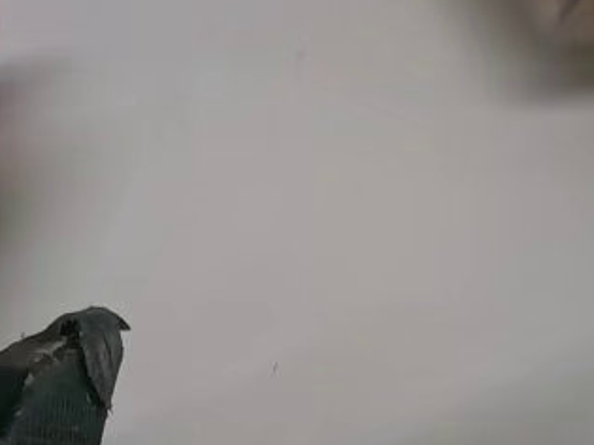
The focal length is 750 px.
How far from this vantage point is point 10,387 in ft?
0.240

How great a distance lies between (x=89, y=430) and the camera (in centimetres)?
9.1

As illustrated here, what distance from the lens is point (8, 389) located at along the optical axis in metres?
0.073

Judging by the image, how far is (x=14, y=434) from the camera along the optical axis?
68mm
